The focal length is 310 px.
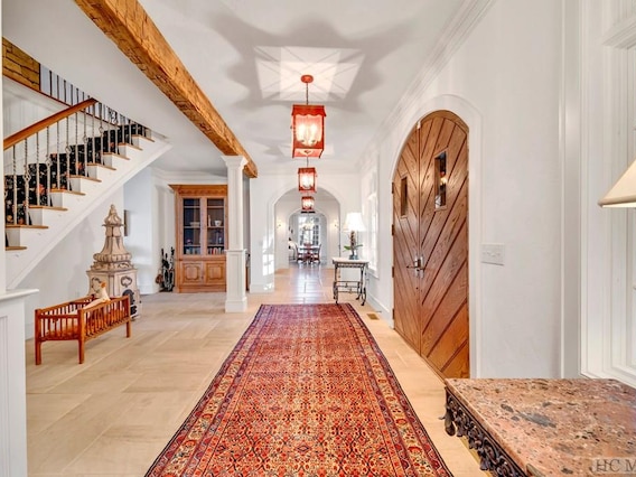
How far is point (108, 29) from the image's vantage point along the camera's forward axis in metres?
1.98

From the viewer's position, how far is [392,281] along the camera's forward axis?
14.4 ft

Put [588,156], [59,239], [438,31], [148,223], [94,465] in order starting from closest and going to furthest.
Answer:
[588,156], [94,465], [438,31], [59,239], [148,223]

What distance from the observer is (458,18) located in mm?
2254

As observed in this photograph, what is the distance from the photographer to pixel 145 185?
6.68 meters

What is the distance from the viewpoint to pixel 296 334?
3.99 m

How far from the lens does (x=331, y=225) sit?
13.1m

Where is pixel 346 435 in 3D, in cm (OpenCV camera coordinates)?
(18, 124, 197)

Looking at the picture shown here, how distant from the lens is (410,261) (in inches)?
140

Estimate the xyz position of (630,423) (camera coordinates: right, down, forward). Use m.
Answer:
(0.80, 0.47, 0.82)

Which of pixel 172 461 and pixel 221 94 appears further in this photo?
pixel 221 94

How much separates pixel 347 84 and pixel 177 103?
5.73ft

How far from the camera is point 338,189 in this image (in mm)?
7325

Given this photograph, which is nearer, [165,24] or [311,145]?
[165,24]

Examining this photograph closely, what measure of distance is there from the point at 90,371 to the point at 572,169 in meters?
3.90

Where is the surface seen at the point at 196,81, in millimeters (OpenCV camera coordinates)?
(-1232, -1589, 3102)

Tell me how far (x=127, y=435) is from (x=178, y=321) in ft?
9.01

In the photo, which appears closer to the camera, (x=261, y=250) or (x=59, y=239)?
(x=59, y=239)

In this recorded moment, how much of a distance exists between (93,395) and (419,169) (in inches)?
141

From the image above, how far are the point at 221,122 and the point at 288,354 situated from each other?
119 inches

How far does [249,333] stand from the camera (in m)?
4.03

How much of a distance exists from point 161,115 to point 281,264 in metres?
8.85

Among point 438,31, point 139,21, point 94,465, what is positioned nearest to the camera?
point 94,465
